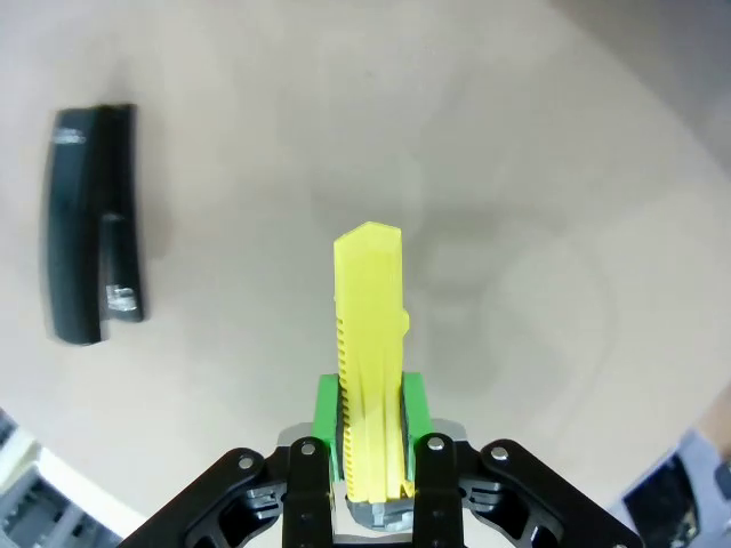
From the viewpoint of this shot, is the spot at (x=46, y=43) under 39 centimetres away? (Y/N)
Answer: Y
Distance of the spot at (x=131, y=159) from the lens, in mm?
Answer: About 177 millimetres
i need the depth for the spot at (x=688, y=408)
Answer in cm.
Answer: About 20.3 centimetres
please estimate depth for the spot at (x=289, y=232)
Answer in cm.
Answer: About 18.7 centimetres
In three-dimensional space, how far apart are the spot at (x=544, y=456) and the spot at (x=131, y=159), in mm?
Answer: About 285 millimetres
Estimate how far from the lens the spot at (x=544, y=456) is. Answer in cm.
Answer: About 22.2 centimetres
